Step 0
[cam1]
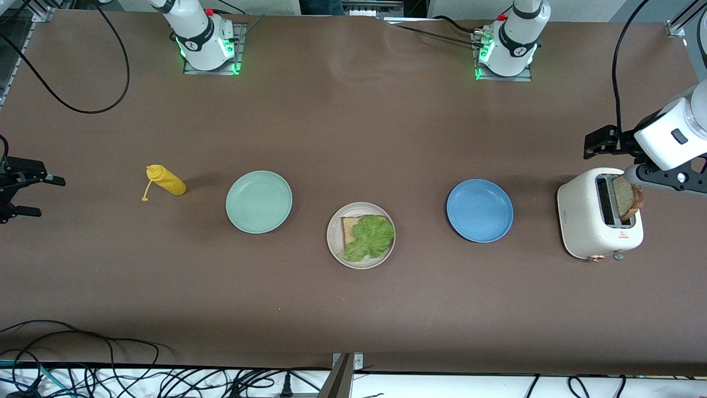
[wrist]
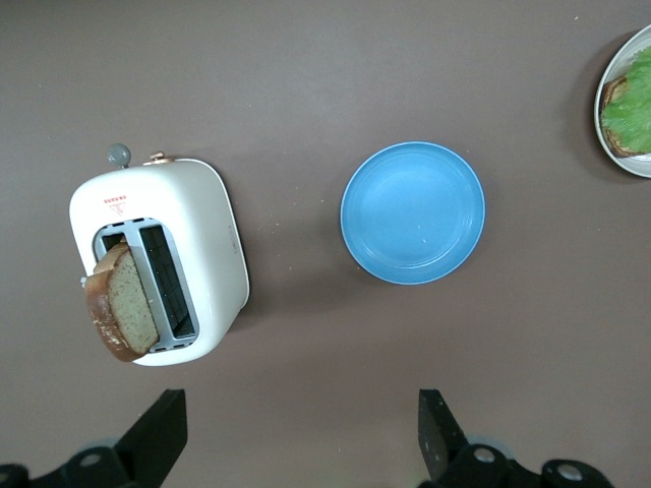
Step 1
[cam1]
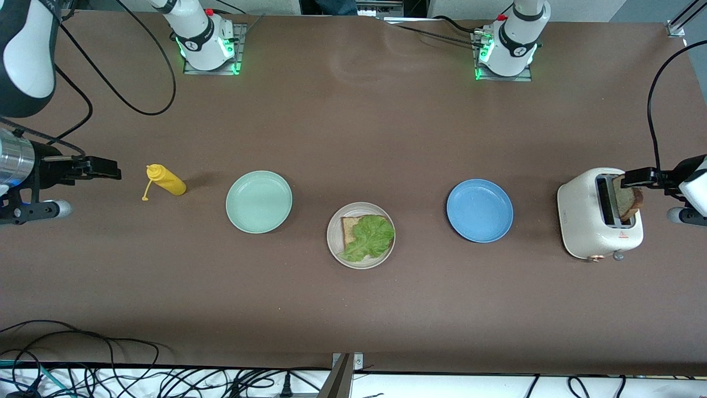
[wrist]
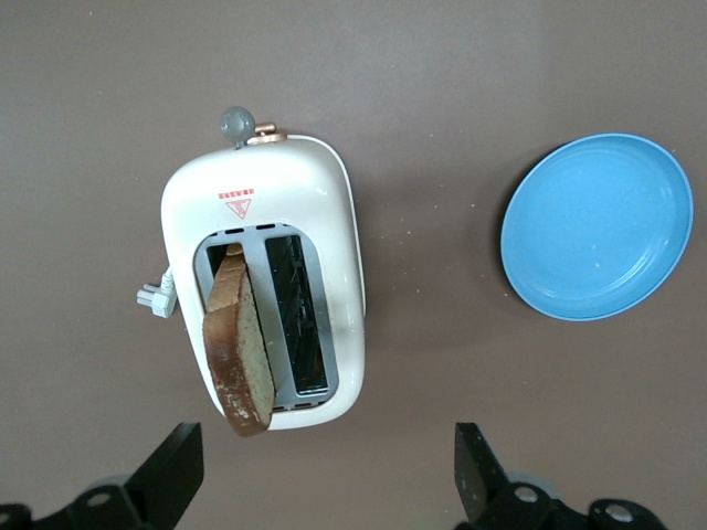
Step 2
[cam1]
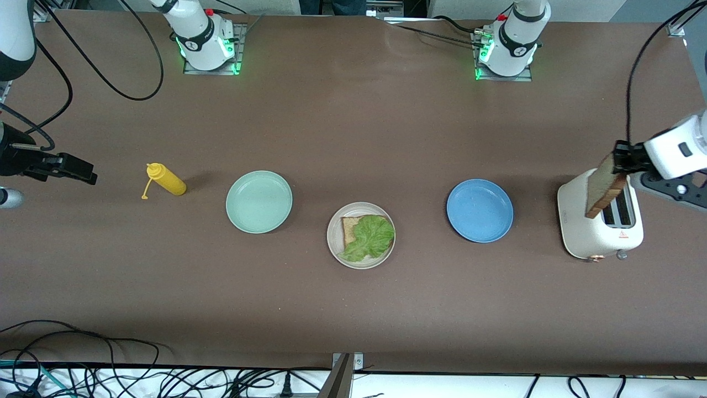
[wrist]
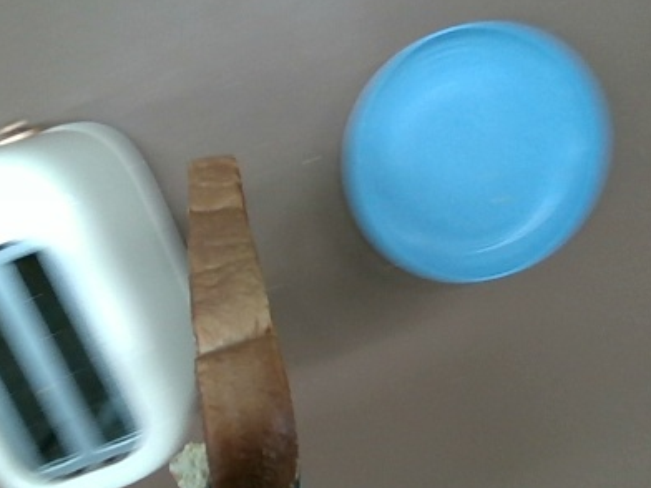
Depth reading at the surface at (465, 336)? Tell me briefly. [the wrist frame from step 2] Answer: The depth is 22.1 inches.
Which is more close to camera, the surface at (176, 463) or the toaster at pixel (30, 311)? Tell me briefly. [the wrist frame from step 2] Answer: The surface at (176, 463), it seems.
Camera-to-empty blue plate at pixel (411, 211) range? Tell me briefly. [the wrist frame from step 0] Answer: Roughly 21.8 inches from the viewpoint.
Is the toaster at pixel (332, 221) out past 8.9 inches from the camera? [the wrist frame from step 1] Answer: yes
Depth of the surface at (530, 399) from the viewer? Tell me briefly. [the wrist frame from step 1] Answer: Its depth is about 20.8 inches.
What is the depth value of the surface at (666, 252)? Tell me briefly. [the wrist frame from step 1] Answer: About 17.8 inches from the camera.
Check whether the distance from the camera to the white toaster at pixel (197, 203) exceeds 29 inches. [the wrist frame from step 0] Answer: no
